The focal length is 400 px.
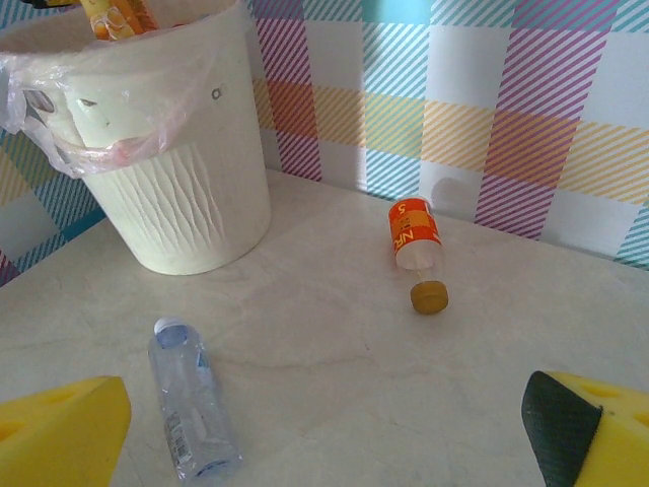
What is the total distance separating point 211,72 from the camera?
397mm

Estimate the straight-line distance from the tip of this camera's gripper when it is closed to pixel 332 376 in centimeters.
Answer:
33.9

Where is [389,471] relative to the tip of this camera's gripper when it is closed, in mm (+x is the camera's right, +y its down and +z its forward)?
(59, 161, 250)

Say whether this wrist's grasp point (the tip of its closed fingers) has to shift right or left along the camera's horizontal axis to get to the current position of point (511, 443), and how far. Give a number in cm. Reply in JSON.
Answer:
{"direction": "right", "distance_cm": 16.8}

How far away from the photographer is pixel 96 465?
0.081 metres

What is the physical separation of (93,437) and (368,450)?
0.327 metres

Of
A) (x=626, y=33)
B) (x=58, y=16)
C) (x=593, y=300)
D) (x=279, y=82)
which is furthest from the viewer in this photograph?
(x=279, y=82)

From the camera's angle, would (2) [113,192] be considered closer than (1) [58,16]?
Yes

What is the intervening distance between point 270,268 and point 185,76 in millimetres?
264

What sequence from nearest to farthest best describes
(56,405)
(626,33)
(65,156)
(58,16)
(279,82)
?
(56,405)
(626,33)
(65,156)
(58,16)
(279,82)

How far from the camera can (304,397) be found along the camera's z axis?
40.2 centimetres

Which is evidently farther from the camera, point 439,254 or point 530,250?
point 530,250

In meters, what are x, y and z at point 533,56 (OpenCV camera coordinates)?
(0.226, -0.199, 0.416)

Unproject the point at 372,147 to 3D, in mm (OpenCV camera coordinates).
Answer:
(80, -146, 599)

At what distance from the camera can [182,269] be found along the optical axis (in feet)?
1.788

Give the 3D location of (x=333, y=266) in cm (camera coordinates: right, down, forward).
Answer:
(1.8, 2.9, 53.6)

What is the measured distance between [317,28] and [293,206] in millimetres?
259

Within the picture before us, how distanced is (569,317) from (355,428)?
26.8 centimetres

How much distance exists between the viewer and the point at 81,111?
37.6 centimetres

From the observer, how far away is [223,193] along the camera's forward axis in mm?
488

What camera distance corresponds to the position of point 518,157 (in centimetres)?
48.9

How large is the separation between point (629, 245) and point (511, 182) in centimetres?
15.5

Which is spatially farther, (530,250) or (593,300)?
(530,250)

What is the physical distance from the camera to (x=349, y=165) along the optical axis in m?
0.644

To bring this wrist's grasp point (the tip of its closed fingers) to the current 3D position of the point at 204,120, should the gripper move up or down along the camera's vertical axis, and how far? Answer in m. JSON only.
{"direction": "up", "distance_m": 0.165}

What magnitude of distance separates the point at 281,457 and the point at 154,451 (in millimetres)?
124

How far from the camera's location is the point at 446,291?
0.444 m
